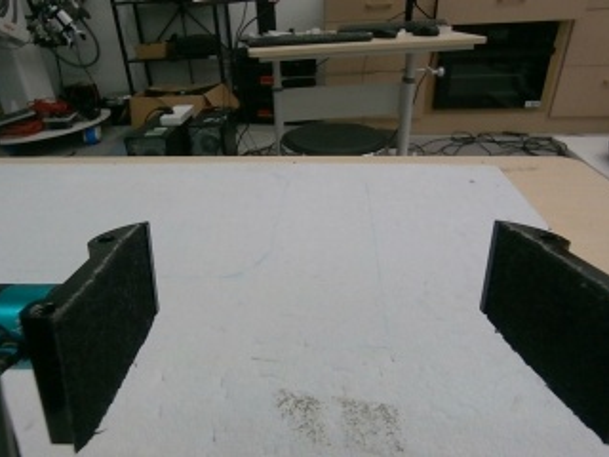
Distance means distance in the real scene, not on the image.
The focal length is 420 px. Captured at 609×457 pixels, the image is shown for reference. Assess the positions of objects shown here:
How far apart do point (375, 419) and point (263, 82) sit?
2.90 m

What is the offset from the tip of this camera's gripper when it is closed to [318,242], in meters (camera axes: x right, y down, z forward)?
(0.009, 0.004, 0.179)

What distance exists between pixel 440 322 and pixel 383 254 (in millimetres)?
68

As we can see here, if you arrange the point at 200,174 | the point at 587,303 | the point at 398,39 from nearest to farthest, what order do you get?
the point at 587,303, the point at 200,174, the point at 398,39

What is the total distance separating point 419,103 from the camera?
8.679ft

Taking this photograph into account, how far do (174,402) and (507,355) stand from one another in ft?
0.51

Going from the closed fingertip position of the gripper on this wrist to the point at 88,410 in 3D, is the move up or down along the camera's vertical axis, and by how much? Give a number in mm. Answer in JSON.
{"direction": "down", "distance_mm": 24}

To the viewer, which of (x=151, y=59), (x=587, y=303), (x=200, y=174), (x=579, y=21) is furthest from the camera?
(x=151, y=59)

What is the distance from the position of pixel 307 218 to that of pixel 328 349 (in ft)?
0.45

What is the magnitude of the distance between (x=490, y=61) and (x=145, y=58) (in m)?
2.34

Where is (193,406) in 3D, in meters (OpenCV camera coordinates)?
(-0.048, 0.077, 0.176)

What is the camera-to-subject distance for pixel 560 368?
82 millimetres

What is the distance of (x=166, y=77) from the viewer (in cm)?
325.9

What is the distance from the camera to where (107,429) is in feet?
0.54

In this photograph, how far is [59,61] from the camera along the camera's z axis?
313.7 centimetres

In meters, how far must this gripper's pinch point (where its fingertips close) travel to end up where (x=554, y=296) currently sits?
0.06

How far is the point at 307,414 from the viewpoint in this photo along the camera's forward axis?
173 mm

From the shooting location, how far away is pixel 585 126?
8.436 ft

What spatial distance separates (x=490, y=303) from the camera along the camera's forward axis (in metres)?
0.11

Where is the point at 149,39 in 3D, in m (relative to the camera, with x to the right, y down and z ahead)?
(-1.258, -1.536, 3.255)

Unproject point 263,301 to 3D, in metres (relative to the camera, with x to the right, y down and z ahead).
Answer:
(-0.024, 0.042, 0.236)

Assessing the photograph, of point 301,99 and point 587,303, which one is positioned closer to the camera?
point 587,303

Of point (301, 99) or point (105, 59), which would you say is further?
point (105, 59)

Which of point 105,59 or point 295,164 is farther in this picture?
point 105,59

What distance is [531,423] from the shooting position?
0.17 meters

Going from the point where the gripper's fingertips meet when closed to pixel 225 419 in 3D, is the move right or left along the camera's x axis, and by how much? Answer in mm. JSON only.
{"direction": "left", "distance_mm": 34}

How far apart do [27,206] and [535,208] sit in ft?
1.47
